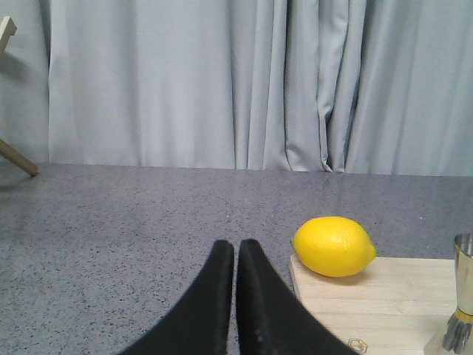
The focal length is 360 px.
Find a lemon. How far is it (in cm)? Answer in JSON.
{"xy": [332, 245], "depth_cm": 39.1}
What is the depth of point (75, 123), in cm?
71.7
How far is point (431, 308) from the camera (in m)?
0.38
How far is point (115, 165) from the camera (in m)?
0.75
